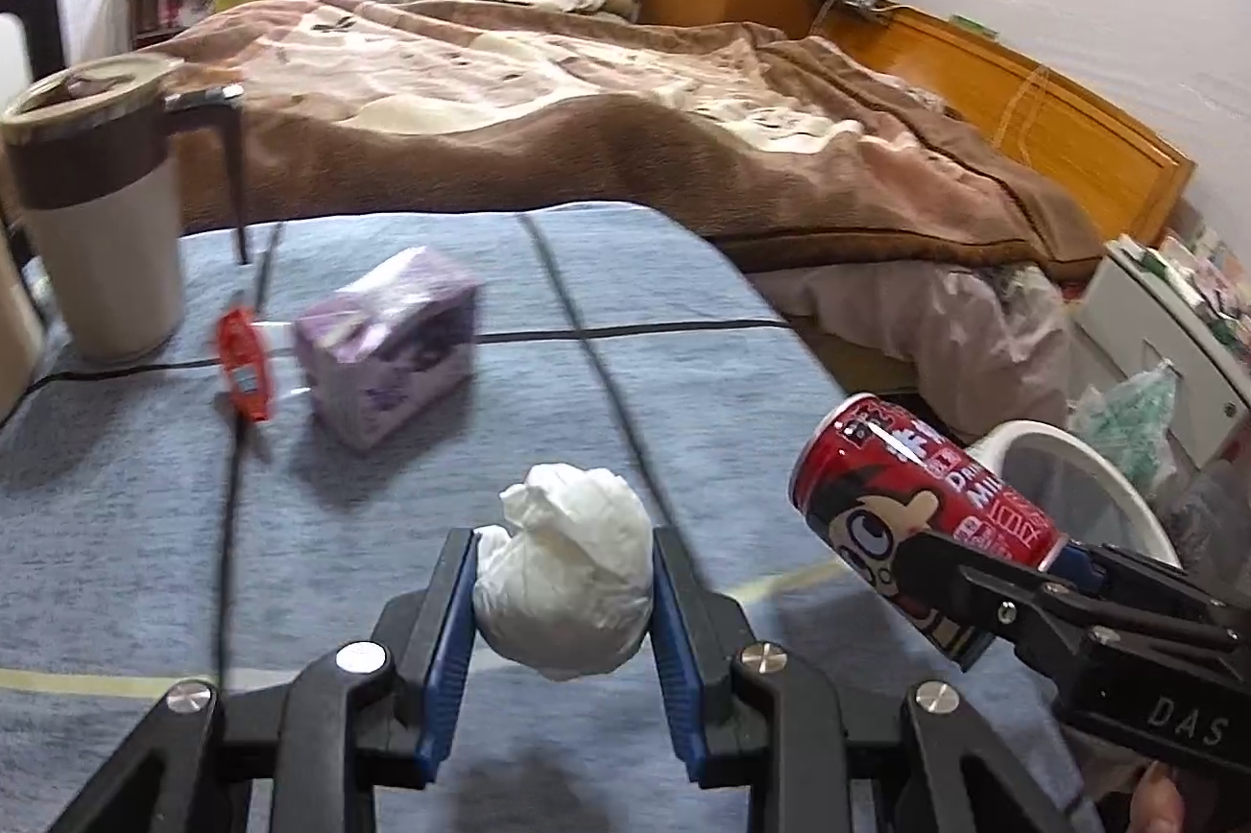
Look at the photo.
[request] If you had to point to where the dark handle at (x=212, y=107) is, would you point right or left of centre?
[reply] Left
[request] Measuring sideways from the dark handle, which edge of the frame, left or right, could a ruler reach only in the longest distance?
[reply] Right
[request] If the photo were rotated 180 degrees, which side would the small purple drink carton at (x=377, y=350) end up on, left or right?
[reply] Right
